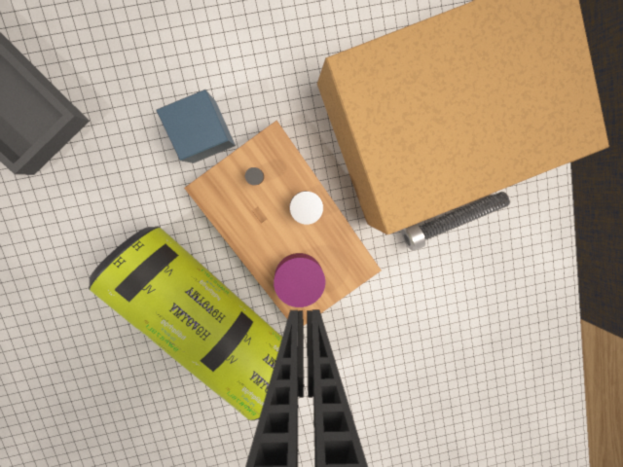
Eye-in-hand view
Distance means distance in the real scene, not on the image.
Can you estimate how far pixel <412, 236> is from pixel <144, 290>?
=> About 16.9 cm
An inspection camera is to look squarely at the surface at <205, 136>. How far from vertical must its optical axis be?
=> About 0 deg
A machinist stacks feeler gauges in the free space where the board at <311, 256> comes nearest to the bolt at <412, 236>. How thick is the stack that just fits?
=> About 2.6 cm
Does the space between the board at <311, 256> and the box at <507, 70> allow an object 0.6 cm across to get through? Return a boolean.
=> True
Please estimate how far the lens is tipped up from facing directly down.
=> About 10 deg
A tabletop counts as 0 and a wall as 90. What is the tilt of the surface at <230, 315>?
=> About 56 deg
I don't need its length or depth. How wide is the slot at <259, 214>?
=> About 0.5 cm
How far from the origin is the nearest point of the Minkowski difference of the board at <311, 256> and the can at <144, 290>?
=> About 0.9 cm
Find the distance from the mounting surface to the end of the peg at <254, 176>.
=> About 1.2 cm
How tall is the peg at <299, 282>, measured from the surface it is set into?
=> About 1.4 cm
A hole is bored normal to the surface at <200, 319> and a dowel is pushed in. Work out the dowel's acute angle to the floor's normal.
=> About 27 deg
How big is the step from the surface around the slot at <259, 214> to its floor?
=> About 0.3 cm
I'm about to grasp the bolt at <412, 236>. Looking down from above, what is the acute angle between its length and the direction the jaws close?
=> About 22 deg
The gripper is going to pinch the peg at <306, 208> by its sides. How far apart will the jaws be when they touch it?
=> About 2.0 cm
